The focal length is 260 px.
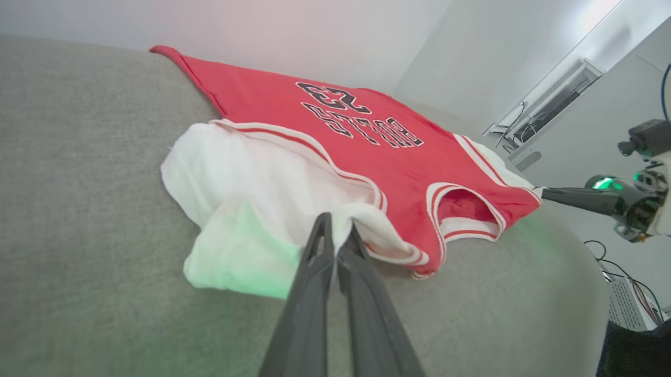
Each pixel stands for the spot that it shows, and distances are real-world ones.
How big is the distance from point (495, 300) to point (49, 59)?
0.466 meters

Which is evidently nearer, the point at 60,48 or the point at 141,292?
the point at 141,292

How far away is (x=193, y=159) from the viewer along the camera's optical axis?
0.560ft

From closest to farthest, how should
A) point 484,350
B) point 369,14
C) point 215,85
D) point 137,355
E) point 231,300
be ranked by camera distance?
point 137,355
point 231,300
point 484,350
point 215,85
point 369,14

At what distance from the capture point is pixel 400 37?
562 millimetres

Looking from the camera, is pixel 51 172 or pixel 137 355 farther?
pixel 51 172

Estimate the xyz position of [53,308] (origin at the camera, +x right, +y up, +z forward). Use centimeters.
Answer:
(-12.7, -5.7, 10.9)

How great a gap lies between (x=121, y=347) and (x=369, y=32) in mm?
579

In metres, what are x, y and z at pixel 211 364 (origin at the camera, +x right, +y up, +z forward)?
(-0.059, -0.088, 0.122)

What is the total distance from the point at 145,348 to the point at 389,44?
0.626 meters

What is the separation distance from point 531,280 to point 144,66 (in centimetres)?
49.1

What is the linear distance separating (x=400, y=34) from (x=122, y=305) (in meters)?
0.632

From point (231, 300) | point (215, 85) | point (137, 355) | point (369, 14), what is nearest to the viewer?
point (137, 355)

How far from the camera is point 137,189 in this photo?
0.163m

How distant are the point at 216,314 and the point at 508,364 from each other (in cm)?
23.5

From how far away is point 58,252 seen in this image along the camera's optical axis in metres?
0.124

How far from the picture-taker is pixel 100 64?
0.769ft

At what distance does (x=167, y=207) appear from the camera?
6.46 inches

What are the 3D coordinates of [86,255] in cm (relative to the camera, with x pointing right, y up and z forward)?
(-12.7, -3.8, 12.8)

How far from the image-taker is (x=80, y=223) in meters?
0.136

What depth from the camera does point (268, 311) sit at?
0.489ft

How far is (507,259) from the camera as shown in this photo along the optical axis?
1.000 ft

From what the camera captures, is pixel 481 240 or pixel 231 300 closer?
pixel 231 300
